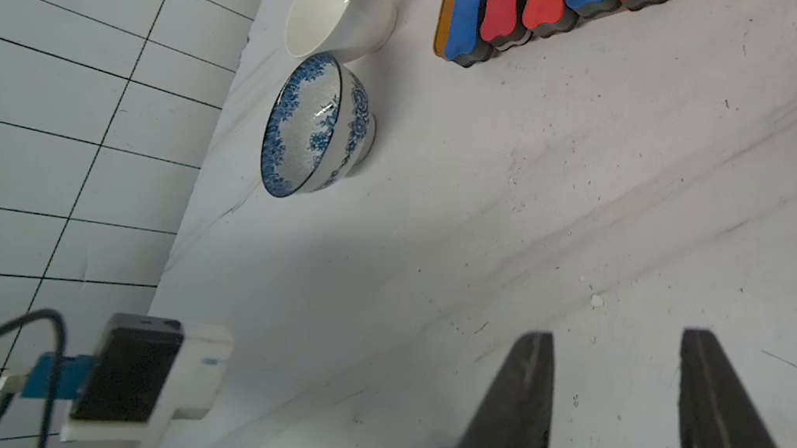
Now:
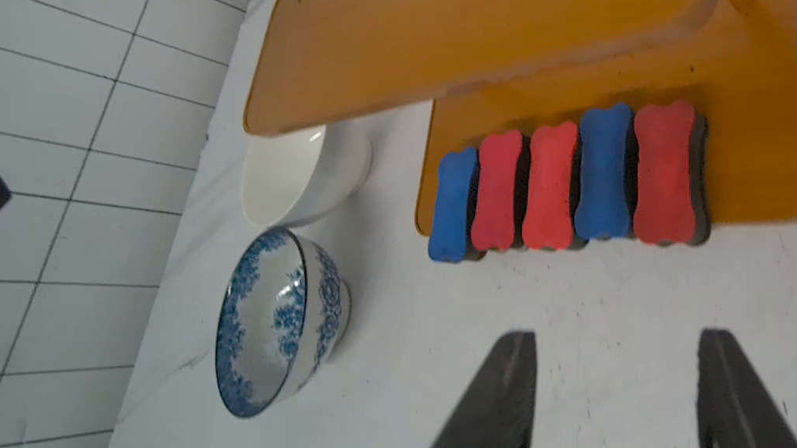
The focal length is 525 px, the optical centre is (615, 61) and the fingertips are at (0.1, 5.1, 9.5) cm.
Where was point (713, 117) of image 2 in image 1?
out of view
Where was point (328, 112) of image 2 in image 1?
out of view
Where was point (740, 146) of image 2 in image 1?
out of view
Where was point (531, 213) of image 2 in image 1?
[530, 2]
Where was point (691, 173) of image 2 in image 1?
out of view
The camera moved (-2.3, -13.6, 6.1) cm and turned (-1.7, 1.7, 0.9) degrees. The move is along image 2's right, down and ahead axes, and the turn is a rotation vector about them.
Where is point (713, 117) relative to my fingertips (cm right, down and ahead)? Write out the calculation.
In image 1: out of view, so can't triangulate
Depth ≈ 30.0 cm
Right of the camera ≈ 5.6 cm
Down from the camera ≈ 2.9 cm
From the fingertips = (right, down, depth) − fingertips = (5.6, 2.9, 30.0) − (0.1, 5.1, 9.5) = (5.5, -2.2, 20.5) cm
Between the fingers? no
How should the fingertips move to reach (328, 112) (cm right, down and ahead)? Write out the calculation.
In image 1: out of view, so can't triangulate
Depth ≈ 26.5 cm
Right of the camera ≈ -14.5 cm
Down from the camera ≈ 2.4 cm
From the fingertips = (right, down, depth) − fingertips = (-14.5, 2.4, 26.5) − (0.1, 5.1, 9.5) = (-14.6, -2.7, 17.0) cm
Between the fingers? no
